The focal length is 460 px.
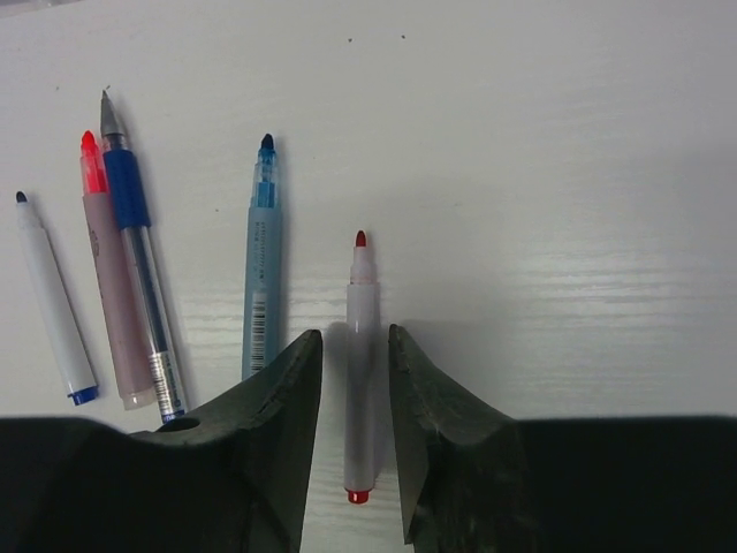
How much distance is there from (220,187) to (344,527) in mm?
126

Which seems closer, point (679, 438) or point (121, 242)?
point (679, 438)

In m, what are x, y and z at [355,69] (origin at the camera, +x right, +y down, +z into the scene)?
(-0.005, -0.071, 0.153)

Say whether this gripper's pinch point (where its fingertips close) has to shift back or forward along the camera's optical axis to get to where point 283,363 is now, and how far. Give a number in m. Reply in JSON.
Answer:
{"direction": "back", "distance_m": 0.040}

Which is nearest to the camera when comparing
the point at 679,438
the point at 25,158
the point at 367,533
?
the point at 679,438

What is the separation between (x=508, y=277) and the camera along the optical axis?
0.14 m

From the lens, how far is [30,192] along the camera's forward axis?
18.0 cm

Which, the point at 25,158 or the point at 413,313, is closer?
the point at 413,313

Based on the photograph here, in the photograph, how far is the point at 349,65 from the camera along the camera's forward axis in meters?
0.15

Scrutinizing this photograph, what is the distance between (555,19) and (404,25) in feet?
0.16

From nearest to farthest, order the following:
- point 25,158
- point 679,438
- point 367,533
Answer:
1. point 679,438
2. point 367,533
3. point 25,158

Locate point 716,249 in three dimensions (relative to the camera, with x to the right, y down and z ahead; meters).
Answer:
(0.101, -0.009, 0.131)

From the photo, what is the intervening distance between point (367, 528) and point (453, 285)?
0.09 m

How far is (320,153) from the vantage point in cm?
15.6

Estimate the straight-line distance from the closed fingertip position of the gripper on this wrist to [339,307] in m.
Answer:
0.01

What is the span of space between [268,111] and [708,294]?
0.15 metres

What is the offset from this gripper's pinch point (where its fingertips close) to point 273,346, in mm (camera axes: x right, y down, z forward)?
(-28, 3, 6)

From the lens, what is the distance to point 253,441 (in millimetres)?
64

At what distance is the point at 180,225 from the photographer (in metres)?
0.17

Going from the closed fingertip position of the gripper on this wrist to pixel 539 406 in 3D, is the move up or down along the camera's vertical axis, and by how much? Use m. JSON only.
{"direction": "down", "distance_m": 0.020}

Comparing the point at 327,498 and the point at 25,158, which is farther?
the point at 25,158

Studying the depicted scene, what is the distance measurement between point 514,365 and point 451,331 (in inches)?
0.87

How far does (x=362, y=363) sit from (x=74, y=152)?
0.457ft

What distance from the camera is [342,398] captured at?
0.15 m

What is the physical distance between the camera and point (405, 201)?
0.491ft

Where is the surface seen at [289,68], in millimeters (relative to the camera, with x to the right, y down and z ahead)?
(-28, -74, 158)

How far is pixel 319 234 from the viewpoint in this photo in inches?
6.13
